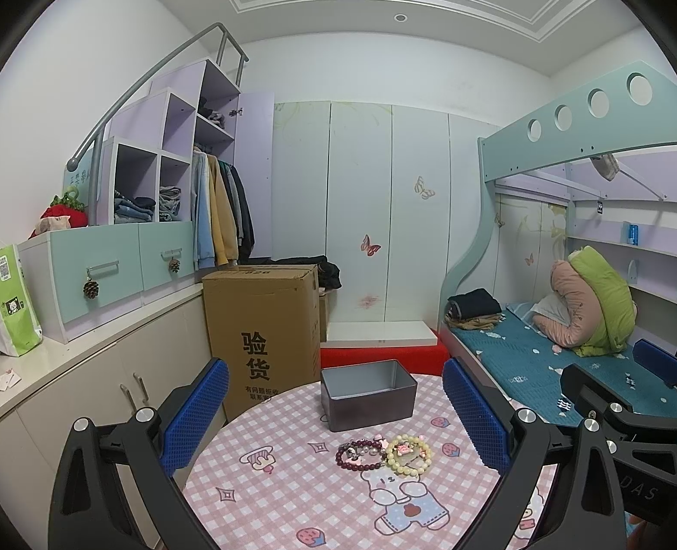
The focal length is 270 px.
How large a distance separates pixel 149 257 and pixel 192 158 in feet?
1.842

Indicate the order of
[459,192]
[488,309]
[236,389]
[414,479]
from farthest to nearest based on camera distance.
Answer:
[459,192], [488,309], [236,389], [414,479]

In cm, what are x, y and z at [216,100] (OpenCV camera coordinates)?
(-83.5, -120.9, 141.3)

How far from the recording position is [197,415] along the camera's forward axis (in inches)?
2.97

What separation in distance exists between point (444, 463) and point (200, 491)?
332 millimetres

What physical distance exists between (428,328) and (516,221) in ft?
3.364

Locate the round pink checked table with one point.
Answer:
(293,491)

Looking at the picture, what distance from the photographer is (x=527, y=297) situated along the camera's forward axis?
168.7cm

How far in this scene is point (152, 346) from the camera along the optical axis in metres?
0.680

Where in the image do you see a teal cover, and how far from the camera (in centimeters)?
(548, 363), 95.8 centimeters

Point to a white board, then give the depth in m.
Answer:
(382, 341), 1.460 m

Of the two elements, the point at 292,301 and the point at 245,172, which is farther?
the point at 245,172

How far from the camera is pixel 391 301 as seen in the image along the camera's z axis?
1745mm

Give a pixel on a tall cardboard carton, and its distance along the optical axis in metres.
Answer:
[261, 327], 1.011 metres

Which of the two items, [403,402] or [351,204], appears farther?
[351,204]

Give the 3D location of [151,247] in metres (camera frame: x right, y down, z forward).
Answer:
(-0.689, -0.109, 0.807)

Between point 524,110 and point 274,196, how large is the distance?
210.8 centimetres

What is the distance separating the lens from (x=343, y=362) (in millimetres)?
1432

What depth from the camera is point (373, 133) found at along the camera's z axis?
5.124 ft

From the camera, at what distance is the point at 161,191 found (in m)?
0.919

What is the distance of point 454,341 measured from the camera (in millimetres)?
1440
